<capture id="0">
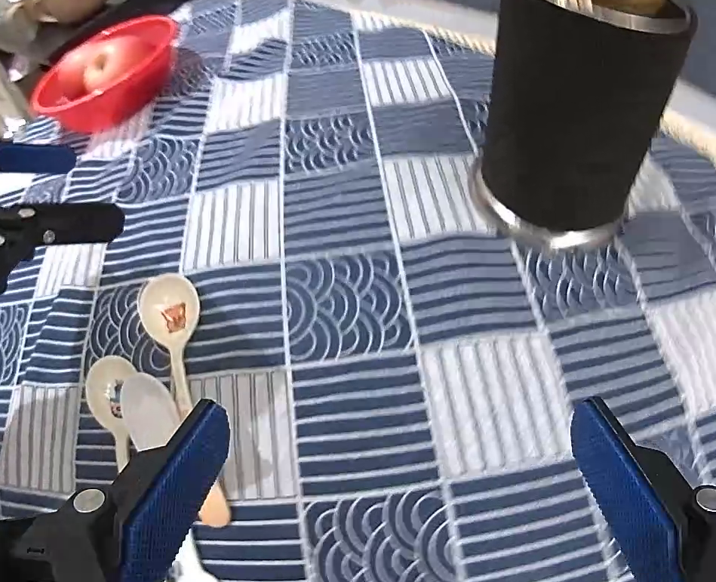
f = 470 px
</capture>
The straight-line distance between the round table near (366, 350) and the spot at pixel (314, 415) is 4.7 centimeters.
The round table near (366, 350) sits 26.1 centimeters from the camera.
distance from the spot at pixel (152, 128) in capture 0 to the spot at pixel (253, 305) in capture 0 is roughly 23.8 centimeters
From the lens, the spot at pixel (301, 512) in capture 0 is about 21.7 centimeters away.
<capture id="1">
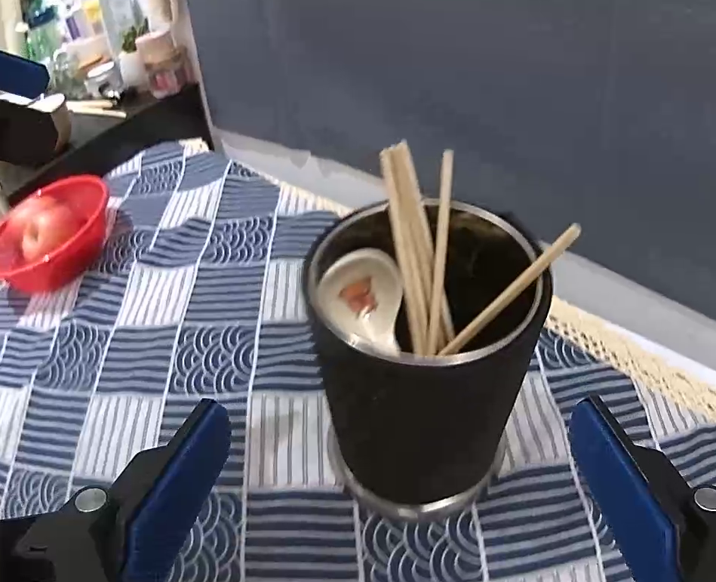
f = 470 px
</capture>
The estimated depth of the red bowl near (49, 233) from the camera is 40.4 centimeters.
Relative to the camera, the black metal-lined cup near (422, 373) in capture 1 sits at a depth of 16.2 centimeters.
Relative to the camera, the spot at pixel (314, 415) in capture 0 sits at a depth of 24.4 centimeters.
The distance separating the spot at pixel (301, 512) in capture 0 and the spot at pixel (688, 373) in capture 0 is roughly 23.5 centimeters.
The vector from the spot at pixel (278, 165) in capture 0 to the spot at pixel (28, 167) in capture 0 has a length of 19.0 centimeters.
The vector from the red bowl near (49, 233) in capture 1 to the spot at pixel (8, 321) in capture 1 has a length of 11.6 centimeters.
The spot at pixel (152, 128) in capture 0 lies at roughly 39.6 centimeters from the camera.
